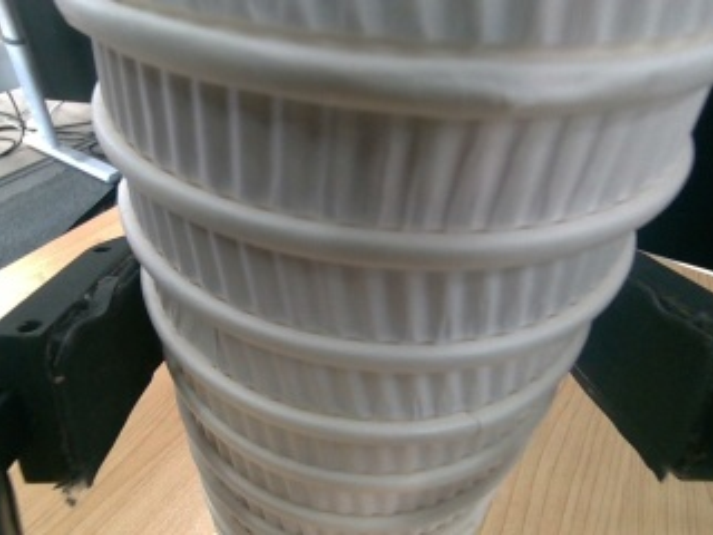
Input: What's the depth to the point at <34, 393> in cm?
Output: 6.3 cm
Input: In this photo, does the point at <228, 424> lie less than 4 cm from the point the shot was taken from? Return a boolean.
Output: false
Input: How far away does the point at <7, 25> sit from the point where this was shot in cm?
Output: 136.5 cm
